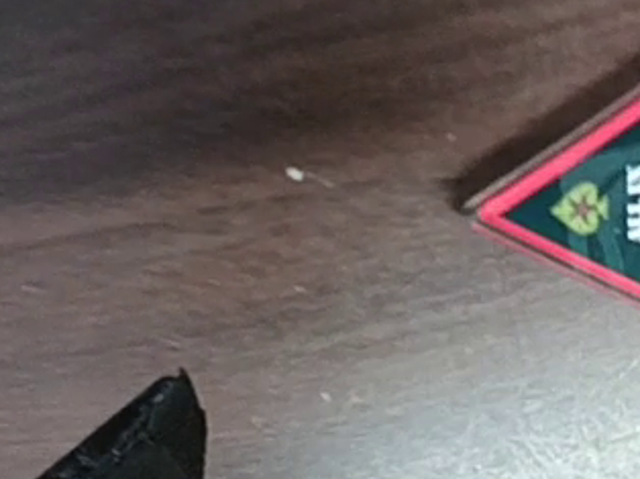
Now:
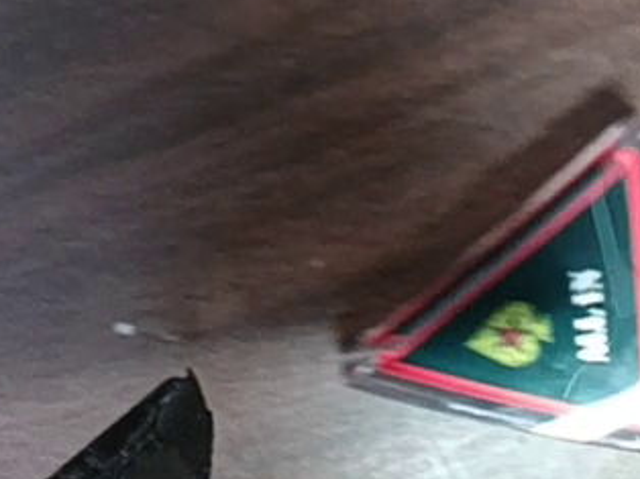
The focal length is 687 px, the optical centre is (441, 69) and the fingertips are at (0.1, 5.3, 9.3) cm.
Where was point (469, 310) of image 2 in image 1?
[553, 185]
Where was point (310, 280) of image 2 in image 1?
[444, 149]
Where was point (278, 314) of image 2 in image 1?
[416, 174]
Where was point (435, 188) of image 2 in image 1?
[539, 94]
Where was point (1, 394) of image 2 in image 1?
[167, 226]
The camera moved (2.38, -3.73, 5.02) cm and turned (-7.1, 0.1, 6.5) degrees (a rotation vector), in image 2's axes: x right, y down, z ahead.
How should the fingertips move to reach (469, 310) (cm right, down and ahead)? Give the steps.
Same point in image 1: (553, 185)
Lens distortion: small
Corrected for the turn = (553, 185) rotated by (7.1, -0.1, -6.5) degrees = (558, 86)
Disparity in y = 86 - 310 = -224 px
Pixels from centre = 86 - 69 = 17 px
Depth = (focal length * move down - pixels from centre * move ahead) / disparity = (687 * (-3.73) - 17 * 5.02) / (-224) = (-2562.51 - 85.34) / (-224) = -2647.85 / (-224) = 11.8 cm
Right of the camera: about 0.5 cm
Down from the camera: about 4.3 cm
From the fingertips = (right, down, depth) - fingertips = (0.5, 4.3, 11.8) - (0.1, 5.3, 9.3) = (0.4, -1.0, 2.5) cm
Between the fingers? no
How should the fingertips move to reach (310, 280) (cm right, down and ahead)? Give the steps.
Same point in image 1: (444, 149)
Lens distortion: small
Corrected for the turn = (444, 149) rotated by (7.1, -0.1, -6.5) degrees = (447, 63)
Disparity in y = 63 - 280 = -217 px
Pixels from centre = 63 - 69 = -6 px
Depth = (focal length * move down - pixels from centre * move ahead) / disparity = (687 * (-3.73) - (-6) * 5.02) / (-217) = (-2562.51 - (-30.12)) / (-217) = -2532.39 / (-217) = 11.7 cm
Right of the camera: about -2.3 cm
Down from the camera: about 3.8 cm
From the fingertips = (right, down, depth) - fingertips = (-2.3, 3.8, 11.7) - (0.1, 5.3, 9.3) = (-2.4, -1.5, 2.4) cm
Between the fingers? no
